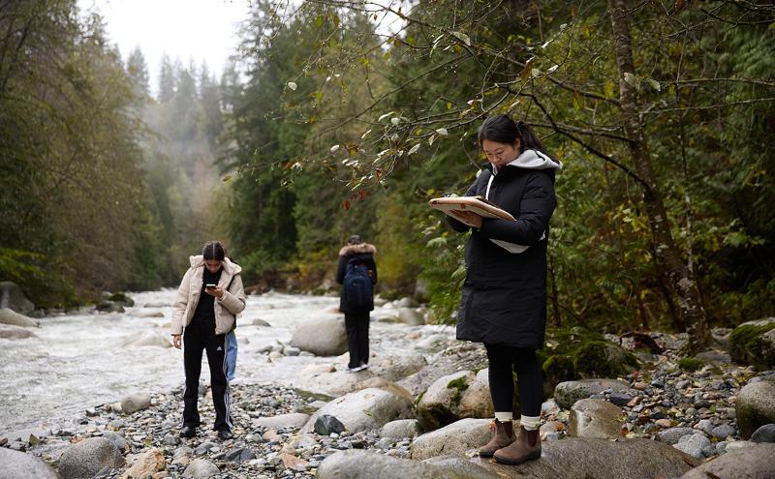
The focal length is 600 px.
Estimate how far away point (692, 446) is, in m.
4.113
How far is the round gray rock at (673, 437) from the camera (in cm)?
437.5
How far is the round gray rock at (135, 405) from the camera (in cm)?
737.1
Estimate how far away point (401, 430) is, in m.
5.930
